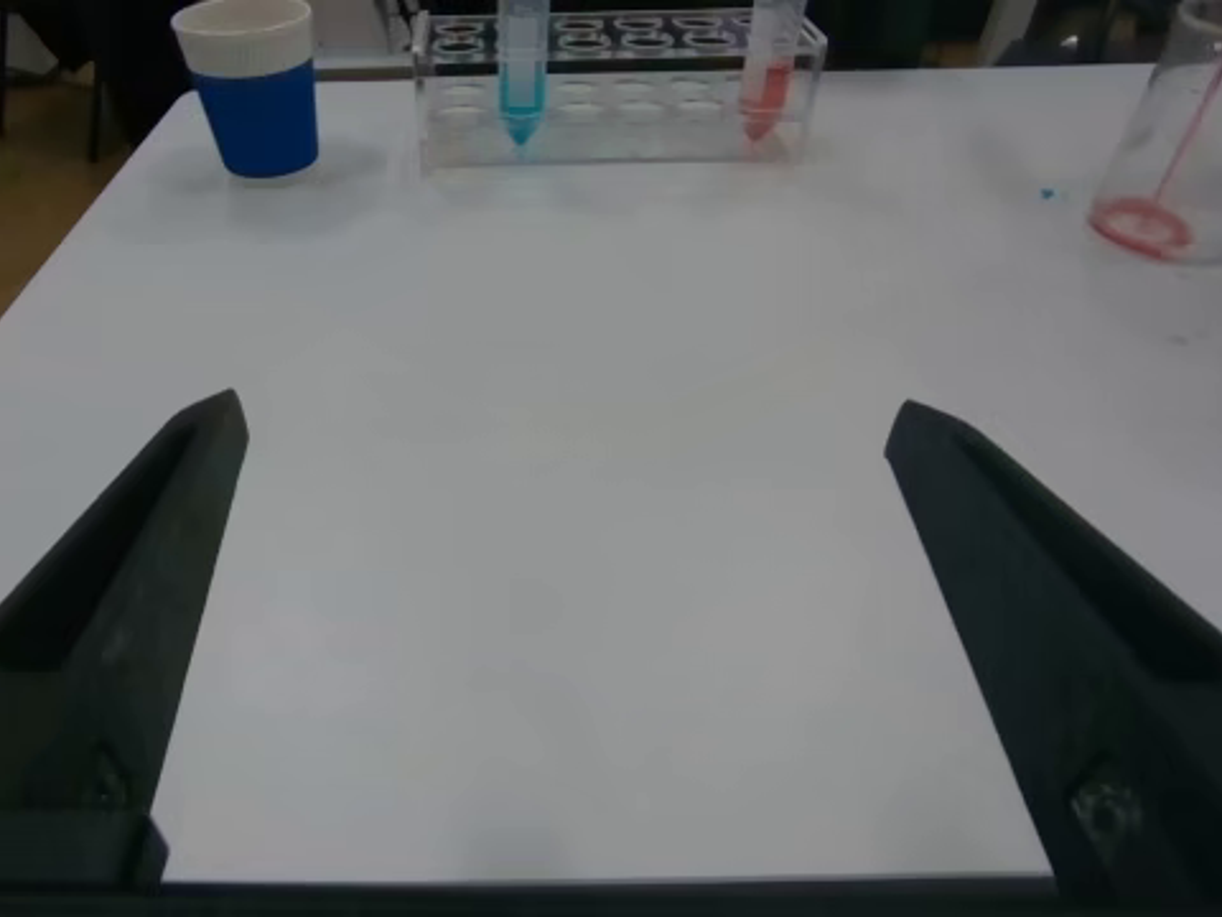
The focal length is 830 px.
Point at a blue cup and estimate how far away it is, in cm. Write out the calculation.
Location: (245, 36)
Opposite edges: (198, 91), (315, 85)
Size in the image = √((315 − 198)² + (91 − 85)²) = 117 px
True size ≈ 6.5 cm
Distance = focal length × true size / size in the image = 830 × 6.5 / 117 = 46.1 cm
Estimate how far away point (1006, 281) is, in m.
0.40
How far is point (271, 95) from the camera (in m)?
0.46
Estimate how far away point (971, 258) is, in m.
0.42
